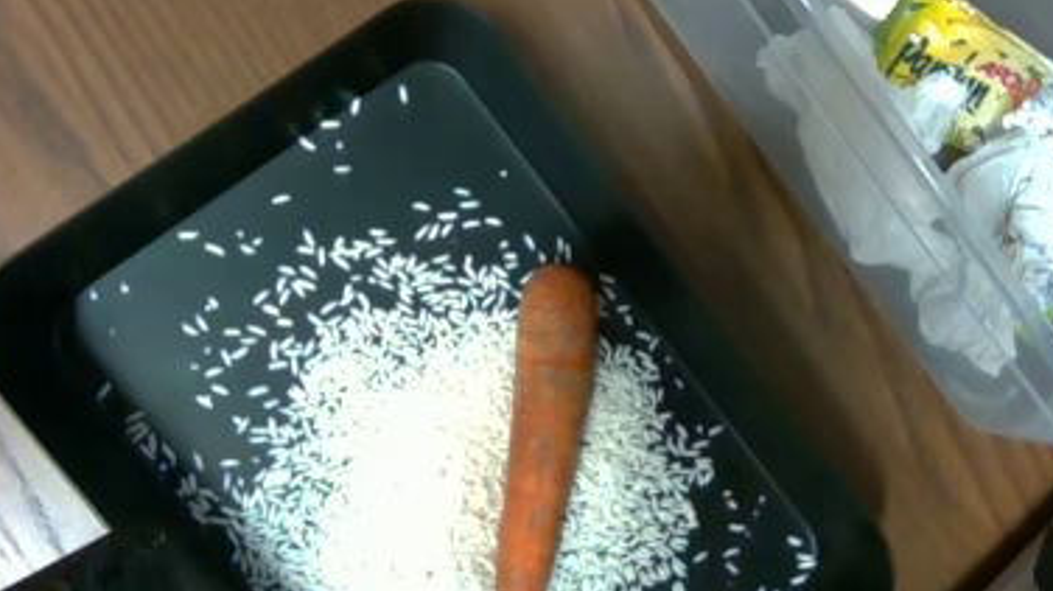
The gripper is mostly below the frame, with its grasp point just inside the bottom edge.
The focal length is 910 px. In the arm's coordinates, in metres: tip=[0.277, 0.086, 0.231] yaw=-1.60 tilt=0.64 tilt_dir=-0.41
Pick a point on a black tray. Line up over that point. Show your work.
Black tray: at (60, 329)
Spot straight below the gripper: (424, 427)
Offset right in the picture ≈ -0.119 m
Offset up in the picture ≈ 0.032 m
Picture right, in the arm's axes = (cos(yaw), sin(yaw)) = (cos(-1.60), sin(-1.60)) = (-0.029, -1.000)
Picture up, in the arm's axes = (-sin(yaw), cos(yaw)) = (1.000, -0.029)
Move = offset right × picture right + offset up × picture up = -0.119 × (-0.029, -1.000) + 0.032 × (1.000, -0.029) = (0.035, 0.118) m
New position = tip + move = (0.277, 0.086) + (0.035, 0.118) = (0.312, 0.204) m
Length of the move = √(0.035² + 0.118²) = 0.123 m
Lined up before moving (within 0.02 m)? 0.123 ≥ 0.02, so no
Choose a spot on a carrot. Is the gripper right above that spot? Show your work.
Carrot: at (558, 312)
Spot straight below the gripper: (424, 427)
Offset right in the picture ≈ 0.043 m
Offset up in the picture ≈ 0.040 m
Picture right, in the arm's axes = (cos(yaw), sin(yaw)) = (cos(-1.60), sin(-1.60)) = (-0.029, -1.000)
Picture up, in the arm's axes = (-sin(yaw), cos(yaw)) = (1.000, -0.029)
Move = offset right × picture right + offset up × picture up = 0.043 × (-0.029, -1.000) + 0.040 × (1.000, -0.029) = (0.039, -0.044) m
New position = tip + move = (0.277, 0.086) + (0.039, -0.044) = (0.316, 0.042) m
Length of the move = √(0.039² + (-0.044)²) = 0.059 m
Lined up (within 0.02 m)? 0.059 ≥ 0.02, so no
